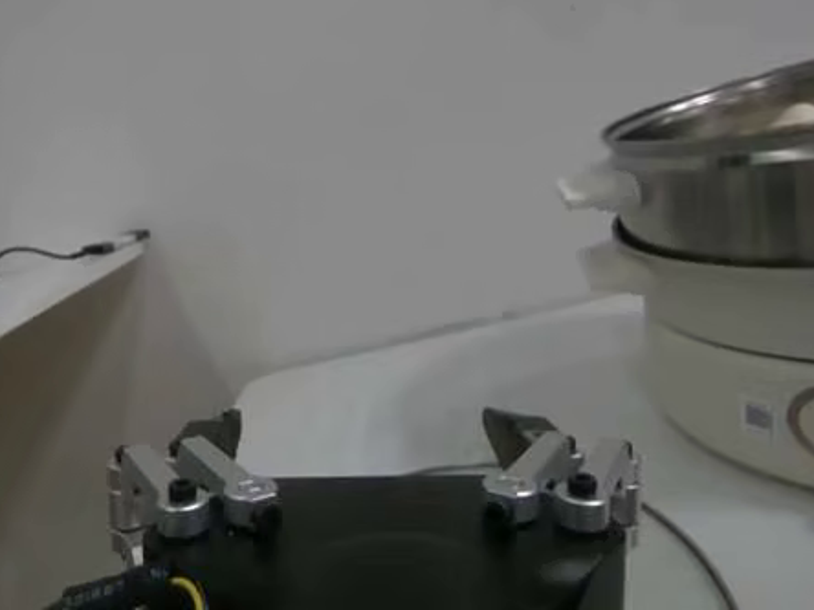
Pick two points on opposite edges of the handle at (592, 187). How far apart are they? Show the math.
Real size ≈ 5.3 cm
Endpoints: (558, 187), (638, 187)
Apparent size = 638 − 558 = 80 px
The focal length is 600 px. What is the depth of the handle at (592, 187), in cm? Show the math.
Depth = focal length × real size / apparent size = 600 × 5.3 / 80 = 39.8 cm
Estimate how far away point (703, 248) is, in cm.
34.9
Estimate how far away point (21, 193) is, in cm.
77.4
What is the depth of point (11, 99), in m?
0.743
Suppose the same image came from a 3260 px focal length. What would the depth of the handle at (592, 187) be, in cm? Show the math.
Depth = focal length × real size / apparent size = 3260 × 5.3 / 80 = 216.0 cm
